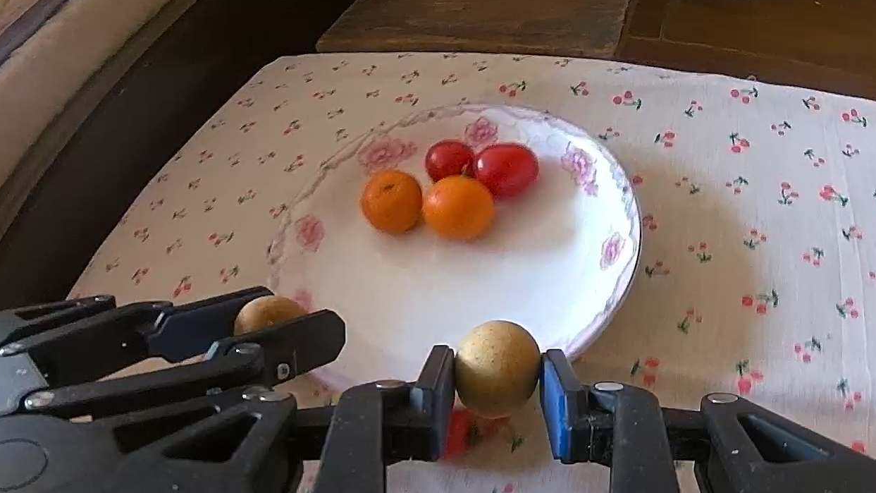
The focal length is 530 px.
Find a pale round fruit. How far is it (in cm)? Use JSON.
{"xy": [498, 354], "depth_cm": 13.5}
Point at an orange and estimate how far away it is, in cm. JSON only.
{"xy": [459, 204], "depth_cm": 26.0}
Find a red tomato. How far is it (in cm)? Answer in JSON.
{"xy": [507, 170], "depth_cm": 27.3}
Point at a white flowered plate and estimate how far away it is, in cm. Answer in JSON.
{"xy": [553, 265], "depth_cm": 25.7}
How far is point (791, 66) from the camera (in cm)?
70.5
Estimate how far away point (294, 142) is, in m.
0.369
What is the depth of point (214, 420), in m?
0.077
